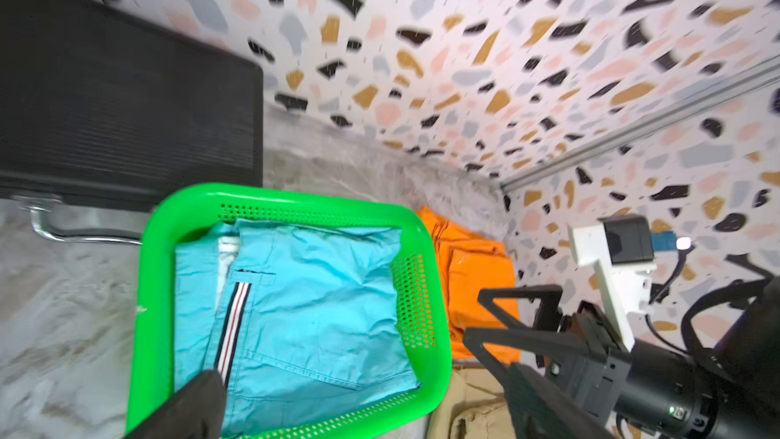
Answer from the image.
The approach-axis offset between the TCP and the cloth at <305, 348> is 0.189 metres.
The straight-line distance between the gripper tips and the basket at <188, 213> is 0.266 metres.
To bring the tool in line with the cloth at <305, 348>, nudge it left.
